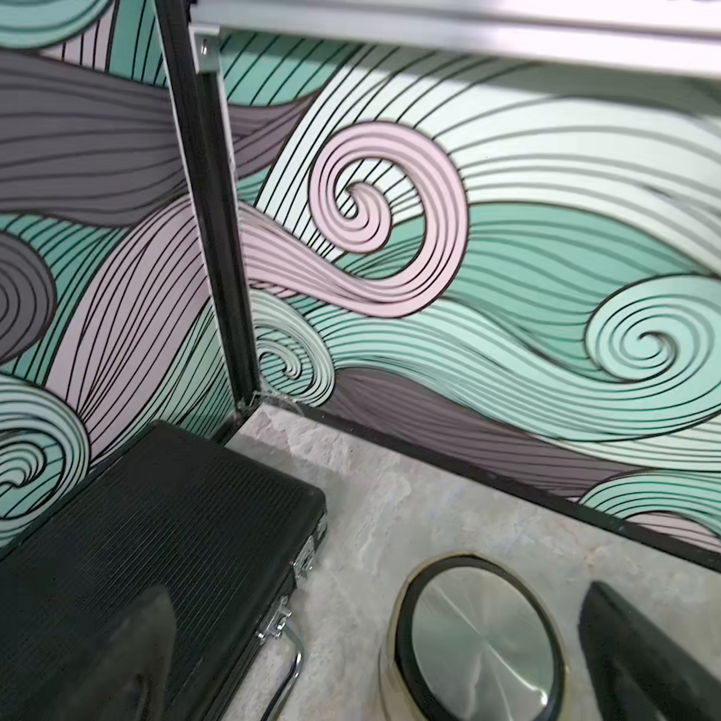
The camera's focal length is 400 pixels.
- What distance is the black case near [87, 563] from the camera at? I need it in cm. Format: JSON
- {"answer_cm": 31.1}
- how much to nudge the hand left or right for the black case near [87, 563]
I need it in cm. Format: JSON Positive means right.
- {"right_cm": -22.2}
